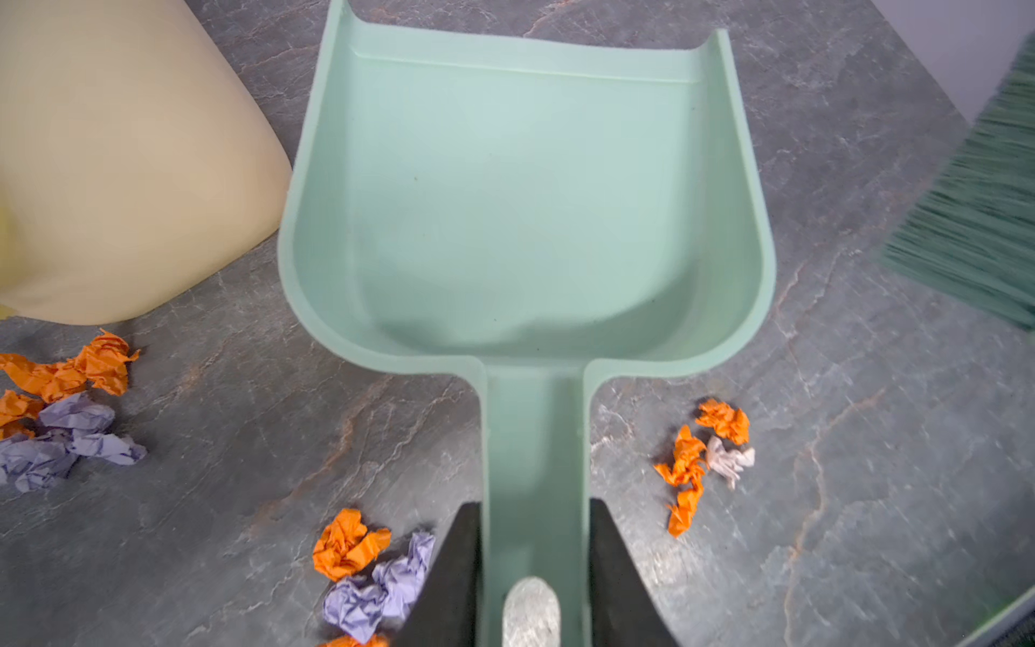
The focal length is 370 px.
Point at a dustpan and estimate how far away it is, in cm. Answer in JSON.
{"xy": [526, 195], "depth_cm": 13.4}
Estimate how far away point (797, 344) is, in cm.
27.8
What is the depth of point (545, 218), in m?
0.133
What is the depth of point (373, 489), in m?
0.238
